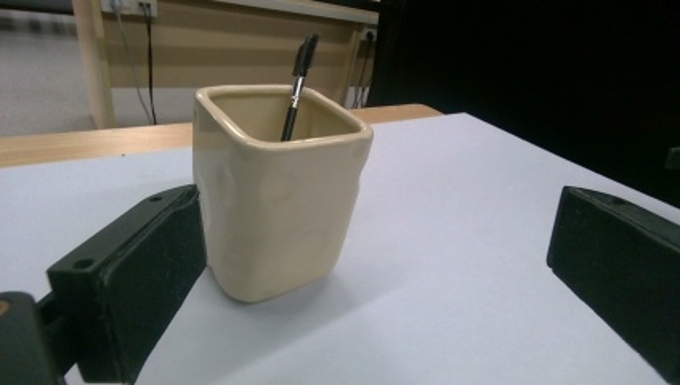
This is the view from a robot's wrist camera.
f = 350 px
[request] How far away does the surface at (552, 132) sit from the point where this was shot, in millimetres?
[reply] Approximately 1098 mm.
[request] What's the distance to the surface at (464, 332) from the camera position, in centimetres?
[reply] Approximately 22.8 cm.
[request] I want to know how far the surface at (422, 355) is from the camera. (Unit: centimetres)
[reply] Approximately 20.7 cm.
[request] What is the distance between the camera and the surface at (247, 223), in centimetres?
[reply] Approximately 17.1 cm.
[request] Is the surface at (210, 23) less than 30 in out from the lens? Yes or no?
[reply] No.
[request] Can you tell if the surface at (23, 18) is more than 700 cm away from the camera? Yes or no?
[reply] No.
